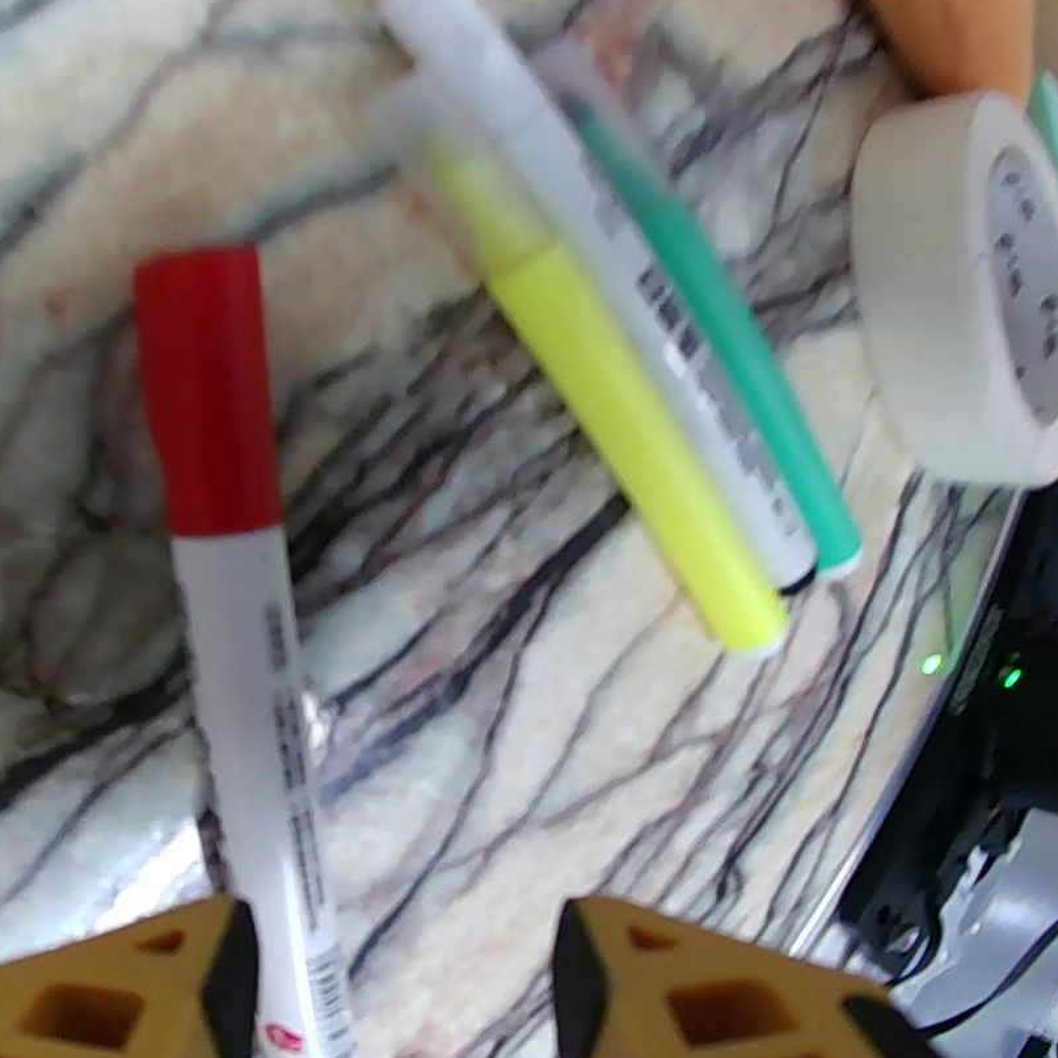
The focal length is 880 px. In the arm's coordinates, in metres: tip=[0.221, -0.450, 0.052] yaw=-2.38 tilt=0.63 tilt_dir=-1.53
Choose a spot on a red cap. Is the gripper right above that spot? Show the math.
Red cap: at (197, 300)
Going straight down, the gripper lands at: (281, 825)
Error right in the picture ≈ -0.011 m
Error up in the picture ≈ 0.071 m
Picture right, in the arm's axes = (cos(yaw), sin(yaw)) = (cos(-2.38), sin(-2.38)) = (-0.724, -0.690)
Picture up, in the arm's axes = (-sin(yaw), cos(yaw)) = (0.690, -0.724)
Move = error right × picture right + error up × picture up = -0.011 × (-0.724, -0.690) + 0.071 × (0.690, -0.724) = (0.057, -0.044) m
New position = tip + move = (0.221, -0.450) + (0.057, -0.044) = (0.278, -0.494) m
Length of the move = √(0.057² + (-0.044)²) = 0.072 m
Lined up (within 0.02 m)? 0.072 ≥ 0.02, so no
